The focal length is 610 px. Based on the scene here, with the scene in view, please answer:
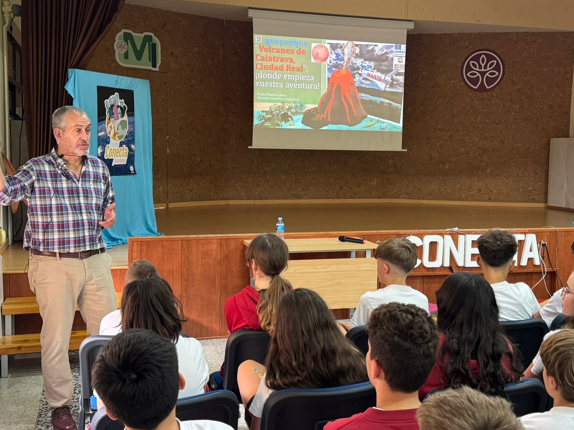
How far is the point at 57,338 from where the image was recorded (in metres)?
3.07

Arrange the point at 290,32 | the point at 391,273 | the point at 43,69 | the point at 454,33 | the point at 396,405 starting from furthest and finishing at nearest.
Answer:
the point at 454,33 → the point at 290,32 → the point at 43,69 → the point at 391,273 → the point at 396,405

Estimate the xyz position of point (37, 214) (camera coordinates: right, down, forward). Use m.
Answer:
(-1.21, 0.00, 3.07)

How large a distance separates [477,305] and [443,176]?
9066 mm

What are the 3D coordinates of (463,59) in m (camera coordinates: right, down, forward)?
(3.06, -2.69, 10.40)

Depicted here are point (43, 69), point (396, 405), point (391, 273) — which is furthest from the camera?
point (43, 69)

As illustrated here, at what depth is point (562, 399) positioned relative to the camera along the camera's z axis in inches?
61.3

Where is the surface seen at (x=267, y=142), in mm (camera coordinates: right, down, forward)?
(-274, -1039, 8787)

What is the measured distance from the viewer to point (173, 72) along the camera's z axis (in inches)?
364

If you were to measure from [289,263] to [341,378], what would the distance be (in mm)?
2745

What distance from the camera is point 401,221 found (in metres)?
8.07

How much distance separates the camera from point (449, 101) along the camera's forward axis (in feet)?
34.5

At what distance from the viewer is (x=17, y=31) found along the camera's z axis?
22.0 feet

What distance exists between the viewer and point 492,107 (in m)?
10.5

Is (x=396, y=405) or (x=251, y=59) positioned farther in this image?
(x=251, y=59)

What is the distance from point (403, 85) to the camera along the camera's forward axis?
30.2ft

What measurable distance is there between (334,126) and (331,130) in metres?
0.08

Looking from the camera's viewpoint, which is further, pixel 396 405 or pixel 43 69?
pixel 43 69

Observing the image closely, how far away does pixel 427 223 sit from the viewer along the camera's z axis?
782cm

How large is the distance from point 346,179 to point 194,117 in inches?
115

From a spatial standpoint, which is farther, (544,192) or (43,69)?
(544,192)

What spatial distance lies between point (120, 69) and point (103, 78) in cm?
289

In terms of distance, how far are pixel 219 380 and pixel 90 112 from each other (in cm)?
366
